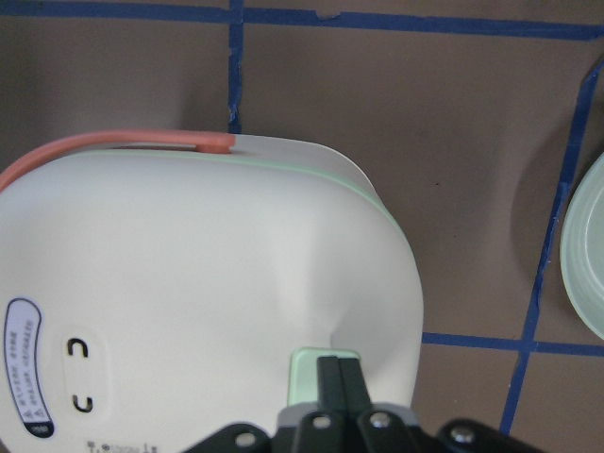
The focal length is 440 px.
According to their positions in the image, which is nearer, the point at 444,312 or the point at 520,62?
the point at 520,62

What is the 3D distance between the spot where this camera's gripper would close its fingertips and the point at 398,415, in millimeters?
44

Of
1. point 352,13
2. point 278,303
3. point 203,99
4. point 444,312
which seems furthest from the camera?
point 444,312

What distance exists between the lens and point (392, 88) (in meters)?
0.303

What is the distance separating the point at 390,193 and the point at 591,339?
0.670ft

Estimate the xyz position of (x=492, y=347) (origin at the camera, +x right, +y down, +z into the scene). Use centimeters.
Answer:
(15.1, 10.2, 35.8)

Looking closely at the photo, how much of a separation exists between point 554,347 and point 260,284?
0.306m

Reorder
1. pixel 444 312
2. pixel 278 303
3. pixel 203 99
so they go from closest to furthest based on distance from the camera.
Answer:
1. pixel 278 303
2. pixel 203 99
3. pixel 444 312

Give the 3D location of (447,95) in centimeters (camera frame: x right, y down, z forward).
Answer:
(9.7, -8.9, 30.2)

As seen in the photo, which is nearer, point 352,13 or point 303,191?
point 303,191

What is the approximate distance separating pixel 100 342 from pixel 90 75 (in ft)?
0.739

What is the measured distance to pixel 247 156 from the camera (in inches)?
7.21

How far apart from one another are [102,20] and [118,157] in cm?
18.8

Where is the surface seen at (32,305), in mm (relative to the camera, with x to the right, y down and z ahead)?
(-103, 31, 162)

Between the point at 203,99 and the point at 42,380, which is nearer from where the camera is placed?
the point at 42,380

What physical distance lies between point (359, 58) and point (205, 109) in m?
0.114

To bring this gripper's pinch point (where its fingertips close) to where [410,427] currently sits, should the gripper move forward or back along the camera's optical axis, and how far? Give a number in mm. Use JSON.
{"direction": "back", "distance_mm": 41}

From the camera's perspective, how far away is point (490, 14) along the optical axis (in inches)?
11.24

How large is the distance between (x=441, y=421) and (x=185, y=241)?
326mm

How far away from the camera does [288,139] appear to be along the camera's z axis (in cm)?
31.8

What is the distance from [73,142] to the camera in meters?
0.185

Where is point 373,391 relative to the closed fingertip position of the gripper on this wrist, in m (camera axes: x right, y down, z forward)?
(0.015, 0.005, 0.009)

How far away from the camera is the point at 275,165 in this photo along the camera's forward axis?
16.8 centimetres

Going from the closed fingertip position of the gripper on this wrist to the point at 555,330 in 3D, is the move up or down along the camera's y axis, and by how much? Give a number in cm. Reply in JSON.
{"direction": "down", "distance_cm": 2.6}

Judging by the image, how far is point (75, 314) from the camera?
162 mm

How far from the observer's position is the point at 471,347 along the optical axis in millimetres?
359

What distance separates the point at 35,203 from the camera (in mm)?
157
